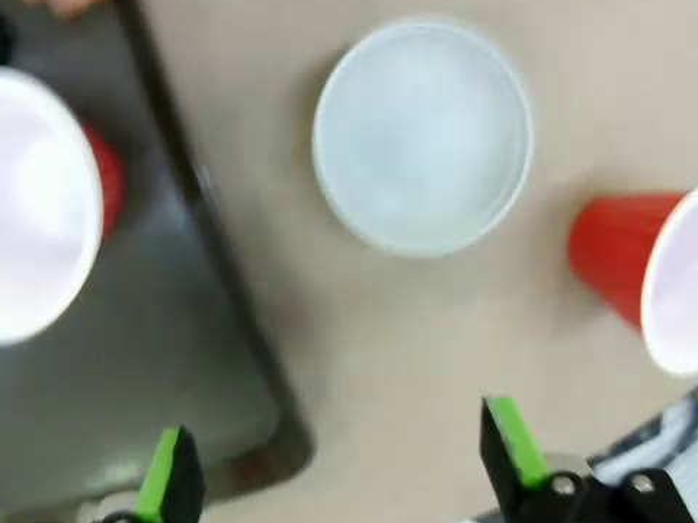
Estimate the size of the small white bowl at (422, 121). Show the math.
Actual span ≈ 13.2 cm
Opposite edges: (423, 19), (423, 256)
Apparent span = 256 - 19 = 237 px
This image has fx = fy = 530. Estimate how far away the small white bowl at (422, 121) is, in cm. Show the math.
Depth = focal length · actual span / apparent span = 530 · 13.2 / 237 = 29.5 cm
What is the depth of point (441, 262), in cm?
31.6
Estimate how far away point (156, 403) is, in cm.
29.8
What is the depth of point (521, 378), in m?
0.338
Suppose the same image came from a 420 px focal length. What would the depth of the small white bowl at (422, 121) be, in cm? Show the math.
Depth = focal length · actual span / apparent span = 420 · 13.2 / 237 = 23.4 cm
